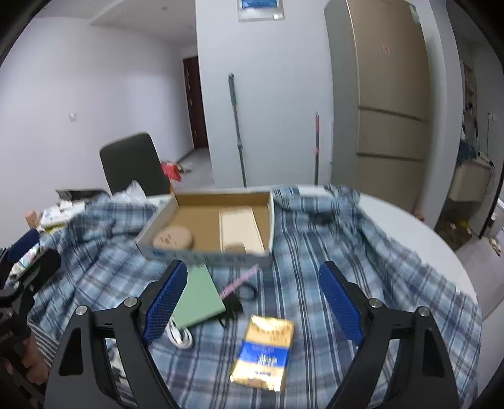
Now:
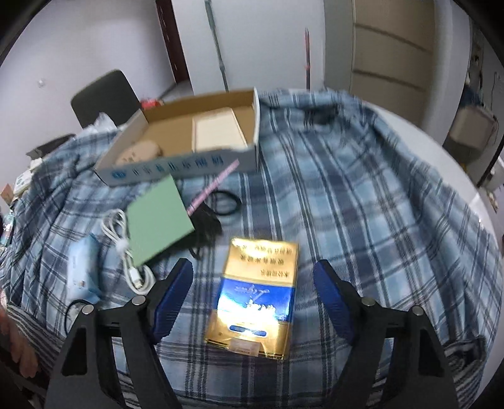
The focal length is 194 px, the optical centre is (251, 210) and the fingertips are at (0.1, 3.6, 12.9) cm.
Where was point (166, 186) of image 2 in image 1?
[202, 273]
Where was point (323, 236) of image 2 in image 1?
[312, 317]
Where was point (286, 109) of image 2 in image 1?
[295, 213]
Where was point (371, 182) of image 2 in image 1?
[354, 275]
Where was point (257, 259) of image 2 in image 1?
[267, 330]
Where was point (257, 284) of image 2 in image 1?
[266, 346]
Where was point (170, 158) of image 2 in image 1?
[205, 252]
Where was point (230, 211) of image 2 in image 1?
[249, 297]
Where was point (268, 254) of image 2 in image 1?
[275, 328]
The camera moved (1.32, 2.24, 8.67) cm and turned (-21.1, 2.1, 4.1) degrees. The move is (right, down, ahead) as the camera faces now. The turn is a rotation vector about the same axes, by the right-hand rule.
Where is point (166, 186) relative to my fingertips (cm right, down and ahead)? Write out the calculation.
Same point in image 1: (202, 273)
Lens distortion: too large to triangulate
Depth ≈ 20.0 cm
Right of the camera ≈ -9.4 cm
Down from the camera ≈ -2.7 cm
Offset = (right, down, depth) - fingertips = (-9.4, -2.7, 20.0) - (0.1, 3.6, 12.9) = (-9.5, -6.3, 7.1) cm
Between the fingers? no
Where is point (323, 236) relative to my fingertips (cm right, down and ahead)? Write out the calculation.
Same point in image 1: (312, 317)
Lens distortion: too large to triangulate
Depth ≈ 15.9 cm
Right of the camera ≈ 6.2 cm
Down from the camera ≈ 2.3 cm
Offset = (right, down, depth) - fingertips = (6.2, 2.3, 15.9) - (0.1, 3.6, 12.9) = (6.1, -1.3, 3.0) cm
Between the fingers? no
